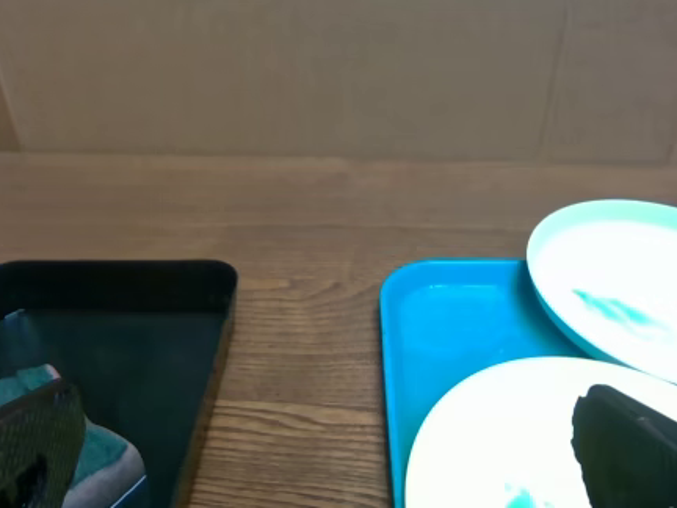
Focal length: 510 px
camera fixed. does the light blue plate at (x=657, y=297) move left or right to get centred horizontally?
left
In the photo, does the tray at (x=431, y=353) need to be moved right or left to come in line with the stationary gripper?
left
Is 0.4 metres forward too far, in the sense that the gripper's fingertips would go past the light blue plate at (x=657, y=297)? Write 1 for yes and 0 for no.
1
